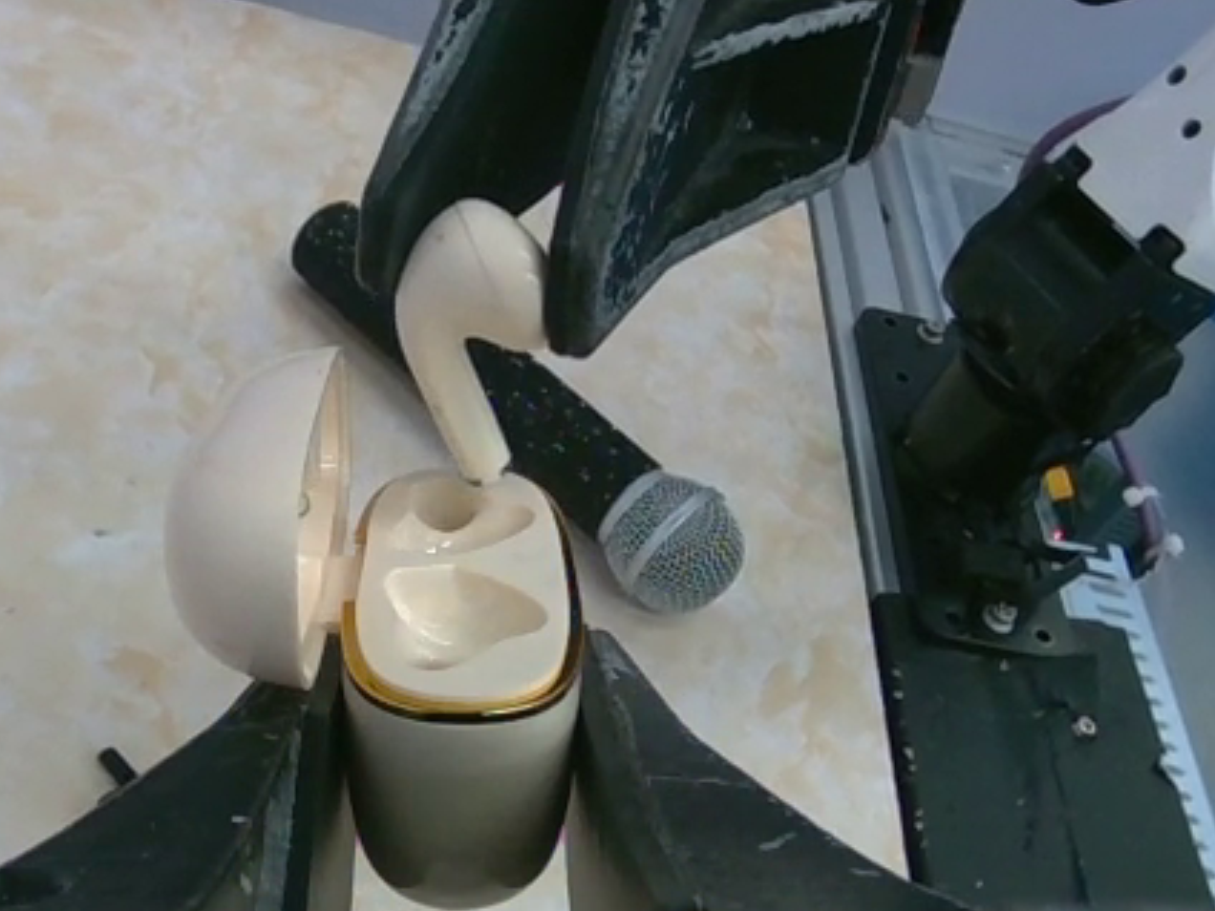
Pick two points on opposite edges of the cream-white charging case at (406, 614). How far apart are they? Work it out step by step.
Real span: about 5.0 cm
Opposite edges: (234, 393), (562, 813)
Span in the image = sqrt((562 - 234)^2 + (813 - 393)^2) = 533 px
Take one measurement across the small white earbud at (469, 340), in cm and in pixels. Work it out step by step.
Real span: about 3.0 cm
Opposite edges: (469, 201), (469, 479)
Span in the image = 479 - 201 = 278 px
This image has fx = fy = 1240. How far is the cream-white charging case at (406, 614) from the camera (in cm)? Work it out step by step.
Distance from the camera = focal length * real span / span in the image = 1240 * 5.0 / 533 = 11.6 cm
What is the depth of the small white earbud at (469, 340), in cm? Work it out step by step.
Distance from the camera = focal length * real span / span in the image = 1240 * 3.0 / 278 = 13.4 cm
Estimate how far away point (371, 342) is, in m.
0.53
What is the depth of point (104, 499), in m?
0.46
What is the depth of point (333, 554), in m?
0.12
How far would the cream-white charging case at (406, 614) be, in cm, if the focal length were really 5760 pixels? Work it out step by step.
Distance from the camera = focal length * real span / span in the image = 5760 * 5.0 / 533 = 54.0 cm
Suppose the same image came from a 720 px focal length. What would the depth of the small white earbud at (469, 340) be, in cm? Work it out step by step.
Distance from the camera = focal length * real span / span in the image = 720 * 3.0 / 278 = 7.8 cm
